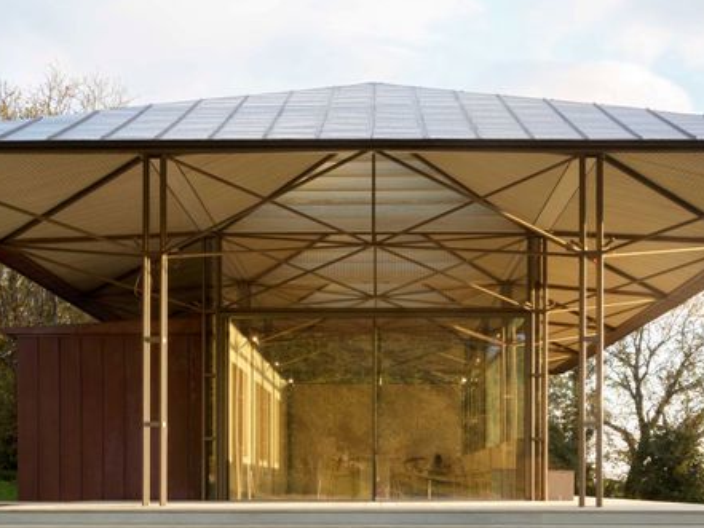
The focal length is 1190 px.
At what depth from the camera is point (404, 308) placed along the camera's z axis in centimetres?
1901

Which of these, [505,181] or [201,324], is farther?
[201,324]

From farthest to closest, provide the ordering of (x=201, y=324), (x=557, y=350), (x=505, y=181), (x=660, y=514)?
(x=557, y=350) > (x=201, y=324) > (x=505, y=181) > (x=660, y=514)

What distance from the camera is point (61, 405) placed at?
70.2 ft

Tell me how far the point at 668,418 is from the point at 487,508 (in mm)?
20072

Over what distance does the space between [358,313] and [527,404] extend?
3.29 meters

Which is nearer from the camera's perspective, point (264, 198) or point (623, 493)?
point (264, 198)

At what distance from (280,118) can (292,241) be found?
13.5ft

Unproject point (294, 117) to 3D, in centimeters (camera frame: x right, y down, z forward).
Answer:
(-71, -184, 1504)

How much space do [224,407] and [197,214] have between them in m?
3.38

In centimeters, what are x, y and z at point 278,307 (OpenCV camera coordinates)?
(-118, 70, 1928)

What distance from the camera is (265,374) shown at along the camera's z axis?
760 inches

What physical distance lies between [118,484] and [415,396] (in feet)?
19.5

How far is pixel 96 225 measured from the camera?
1806 centimetres

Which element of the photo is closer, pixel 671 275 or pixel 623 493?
pixel 671 275

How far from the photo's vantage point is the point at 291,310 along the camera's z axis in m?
19.2

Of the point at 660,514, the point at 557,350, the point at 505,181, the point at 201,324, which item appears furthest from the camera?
the point at 557,350

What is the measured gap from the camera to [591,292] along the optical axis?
23.4m

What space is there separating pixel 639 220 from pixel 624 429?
1714cm

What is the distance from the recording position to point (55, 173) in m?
15.2

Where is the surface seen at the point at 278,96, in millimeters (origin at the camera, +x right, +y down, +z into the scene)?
(-1078, -2477, 17724)

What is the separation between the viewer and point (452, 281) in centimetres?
1928

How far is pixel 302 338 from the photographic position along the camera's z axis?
19156 millimetres
